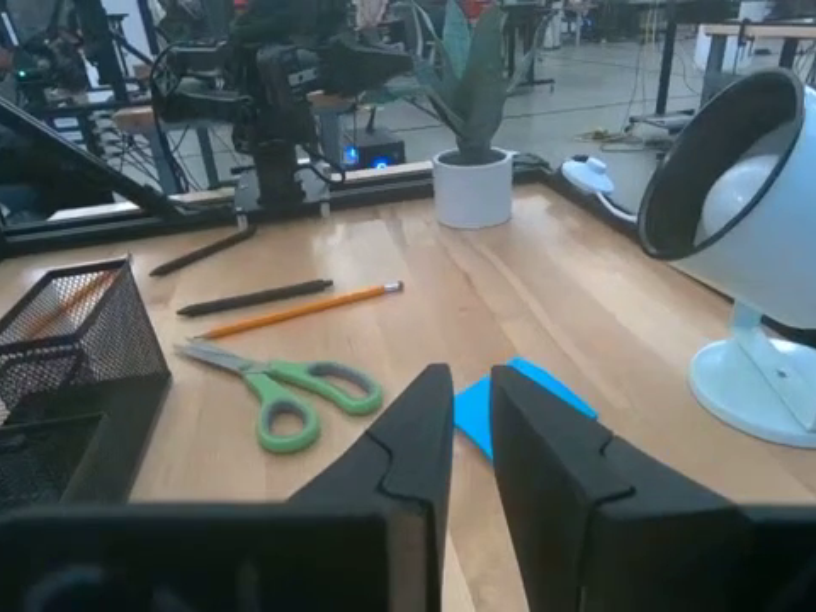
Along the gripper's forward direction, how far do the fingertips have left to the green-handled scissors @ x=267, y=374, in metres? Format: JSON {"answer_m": 0.269}
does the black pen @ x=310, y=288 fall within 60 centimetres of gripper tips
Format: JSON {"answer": true}
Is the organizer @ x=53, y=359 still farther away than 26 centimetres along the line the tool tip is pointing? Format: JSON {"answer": false}
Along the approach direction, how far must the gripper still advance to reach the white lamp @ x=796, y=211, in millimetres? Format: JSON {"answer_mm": 149}
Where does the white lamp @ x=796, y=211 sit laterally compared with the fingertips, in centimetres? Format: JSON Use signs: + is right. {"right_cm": 15.5}
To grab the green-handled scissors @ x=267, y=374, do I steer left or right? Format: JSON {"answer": "left"}
